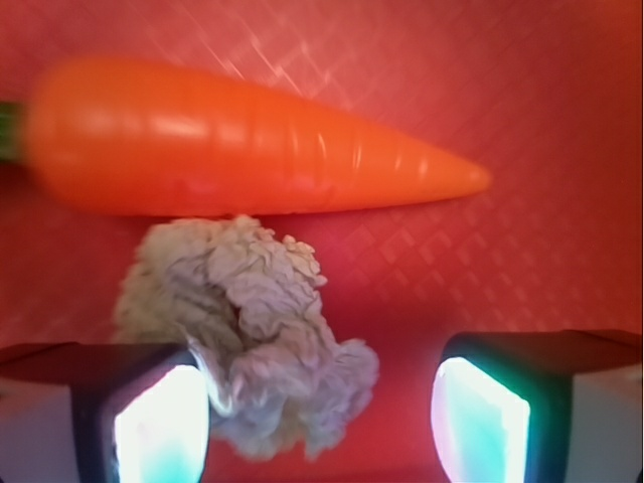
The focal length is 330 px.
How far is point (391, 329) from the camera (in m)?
0.097
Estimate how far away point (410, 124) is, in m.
0.085
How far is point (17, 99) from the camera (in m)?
0.069
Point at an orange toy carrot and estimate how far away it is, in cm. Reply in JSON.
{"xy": [122, 136], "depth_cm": 5.3}
